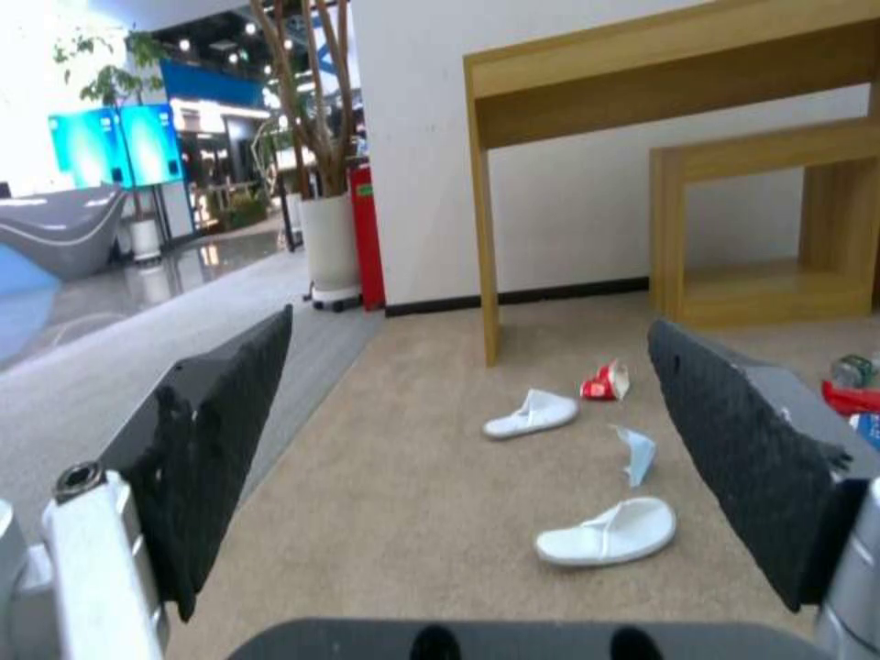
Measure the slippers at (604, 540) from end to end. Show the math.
True size ≈ 23.6 cm
Edge pixels: (548, 562), (673, 513)
Size in pixels = √((673 − 548)² + (562 − 513)²) = 134 px
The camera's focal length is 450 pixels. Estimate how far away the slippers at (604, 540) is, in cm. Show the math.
Depth = focal length × true size / size in pixels = 450 × 23.6 / 134 = 79.3 cm
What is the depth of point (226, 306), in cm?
300.9
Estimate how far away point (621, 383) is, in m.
1.204
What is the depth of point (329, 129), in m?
2.457
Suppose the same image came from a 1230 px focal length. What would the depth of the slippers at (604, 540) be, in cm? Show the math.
Depth = focal length × true size / size in pixels = 1230 × 23.6 / 134 = 216.6 cm
